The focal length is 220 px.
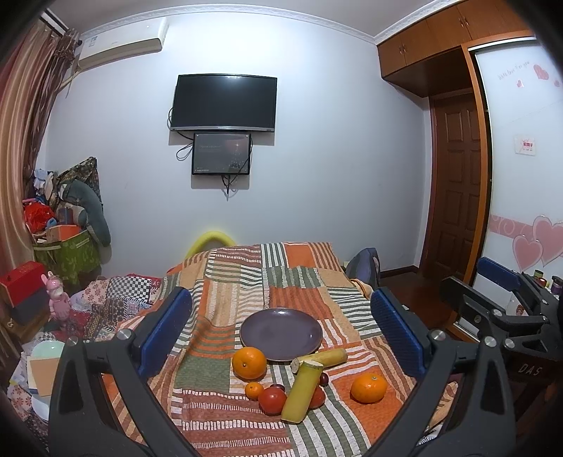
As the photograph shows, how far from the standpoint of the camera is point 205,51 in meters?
1.170

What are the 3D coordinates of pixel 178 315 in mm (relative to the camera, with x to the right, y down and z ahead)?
(-53, 45, 95)

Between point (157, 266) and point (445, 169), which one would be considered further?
point (445, 169)

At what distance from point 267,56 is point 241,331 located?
179.0 cm

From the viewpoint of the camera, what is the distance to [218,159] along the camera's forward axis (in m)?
1.335

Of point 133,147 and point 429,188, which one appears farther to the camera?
point 429,188

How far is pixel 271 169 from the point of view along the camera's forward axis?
152.0cm

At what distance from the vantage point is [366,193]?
69.80 inches

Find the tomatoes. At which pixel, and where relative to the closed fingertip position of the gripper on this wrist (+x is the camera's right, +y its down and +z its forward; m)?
[272, 401], offset (-0.014, 0.238, 0.126)

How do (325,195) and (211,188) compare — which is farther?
(325,195)

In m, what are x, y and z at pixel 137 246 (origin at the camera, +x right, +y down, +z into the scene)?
(-1.089, 0.148, 1.360)

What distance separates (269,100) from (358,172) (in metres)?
0.928

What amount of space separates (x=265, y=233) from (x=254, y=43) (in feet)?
5.109

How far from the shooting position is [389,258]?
2026 mm

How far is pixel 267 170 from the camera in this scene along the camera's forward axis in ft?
4.976

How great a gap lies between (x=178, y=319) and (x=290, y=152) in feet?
5.105

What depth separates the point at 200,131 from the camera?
128.2 cm

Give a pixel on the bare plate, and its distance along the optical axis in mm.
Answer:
(281, 332), 481 mm

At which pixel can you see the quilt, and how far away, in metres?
(302, 281), 0.740 metres

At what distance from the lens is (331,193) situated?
168.5 centimetres
